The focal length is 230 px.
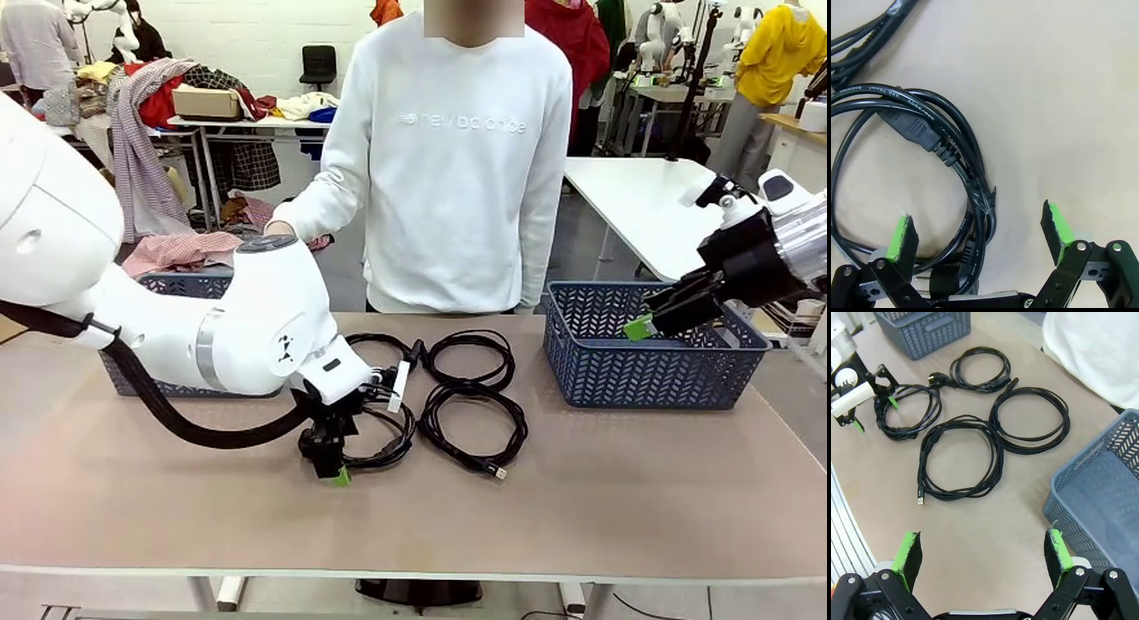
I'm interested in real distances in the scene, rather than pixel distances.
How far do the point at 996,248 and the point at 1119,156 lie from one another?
120 mm

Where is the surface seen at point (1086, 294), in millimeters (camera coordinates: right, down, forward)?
(102, 140, 187)

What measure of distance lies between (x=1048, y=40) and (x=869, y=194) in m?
0.173

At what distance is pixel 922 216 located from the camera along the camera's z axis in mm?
166

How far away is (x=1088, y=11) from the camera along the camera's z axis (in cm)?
13.8

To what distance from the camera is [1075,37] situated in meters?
0.142

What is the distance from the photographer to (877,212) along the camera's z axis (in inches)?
6.53

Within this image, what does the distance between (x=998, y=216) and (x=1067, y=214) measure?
2.12 inches

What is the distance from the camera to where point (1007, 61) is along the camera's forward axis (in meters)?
0.145

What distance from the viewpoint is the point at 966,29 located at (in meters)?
0.141

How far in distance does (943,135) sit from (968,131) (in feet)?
0.053

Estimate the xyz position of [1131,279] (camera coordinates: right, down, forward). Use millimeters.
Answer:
(57, 49, 69)

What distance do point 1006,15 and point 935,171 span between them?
0.119 meters

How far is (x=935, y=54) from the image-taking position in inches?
5.66

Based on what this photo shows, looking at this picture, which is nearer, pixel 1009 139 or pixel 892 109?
pixel 892 109

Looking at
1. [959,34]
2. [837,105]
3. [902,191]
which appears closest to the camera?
[837,105]

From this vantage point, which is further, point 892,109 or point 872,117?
point 872,117

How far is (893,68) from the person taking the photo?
14.5 cm

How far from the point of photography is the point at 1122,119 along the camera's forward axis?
15.4 centimetres

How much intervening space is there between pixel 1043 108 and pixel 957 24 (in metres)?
0.082

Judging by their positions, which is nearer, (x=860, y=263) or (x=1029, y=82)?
(x=1029, y=82)

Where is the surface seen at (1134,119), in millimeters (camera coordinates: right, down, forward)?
(116, -27, 154)

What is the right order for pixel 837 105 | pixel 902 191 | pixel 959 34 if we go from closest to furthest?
1. pixel 837 105
2. pixel 959 34
3. pixel 902 191
